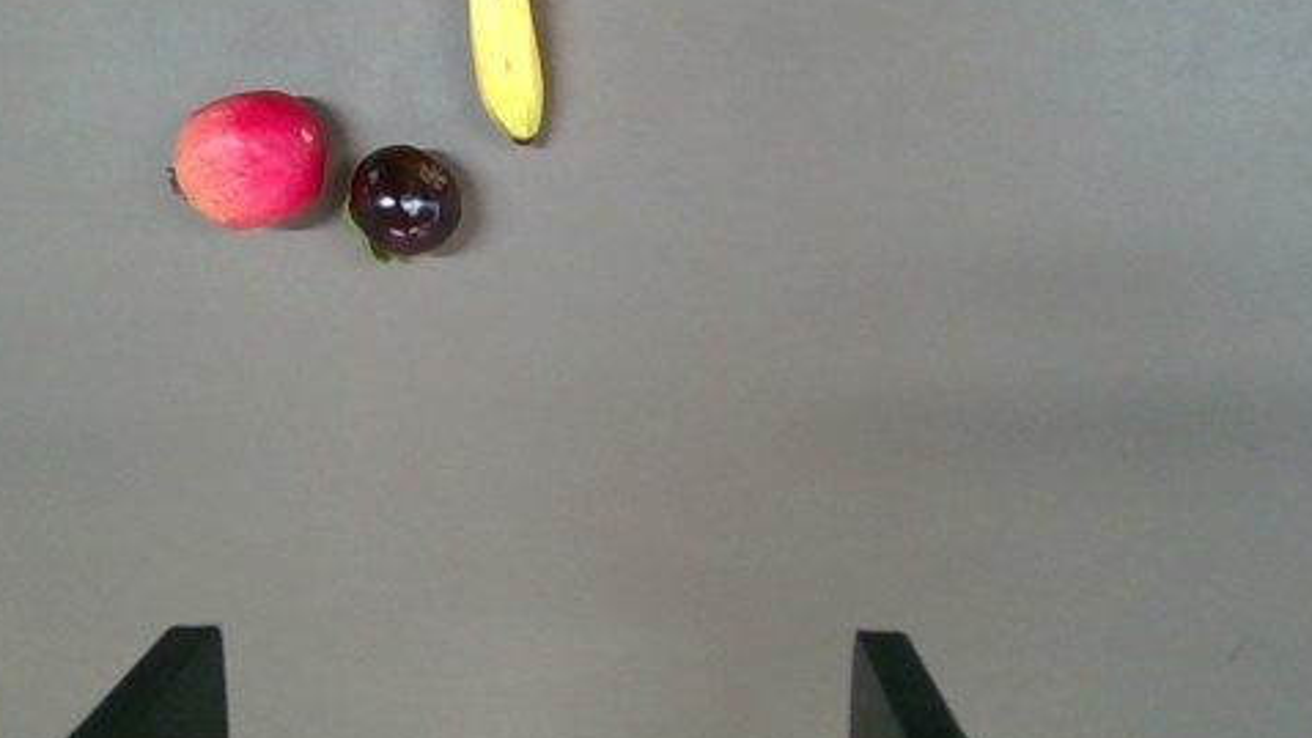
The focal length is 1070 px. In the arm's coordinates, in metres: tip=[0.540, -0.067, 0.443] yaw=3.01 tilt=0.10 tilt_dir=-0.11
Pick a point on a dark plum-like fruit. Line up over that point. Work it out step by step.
Dark plum-like fruit: at (404, 201)
Going straight down, the gripper lands at: (665, 320)
Offset right in the picture: about -0.133 m
Offset up in the picture: about 0.071 m
Picture right, in the arm's axes = (cos(yaw), sin(yaw)) = (cos(3.01), sin(3.01)) = (-0.991, 0.131)
Picture up, in the arm's axes = (-sin(yaw), cos(yaw)) = (-0.131, -0.991)
Move = offset right * picture right + offset up * picture up = -0.133 * (-0.991, 0.131) + 0.071 * (-0.131, -0.991) = (0.123, -0.088) m
New position = tip + move = (0.540, -0.067) + (0.123, -0.088) = (0.663, -0.155) m
Distance to move = sqrt(0.123^2 + (-0.088)^2) = 0.151 m
Lined up before moving (within 0.02 m)? 0.151 >= 0.02, so no
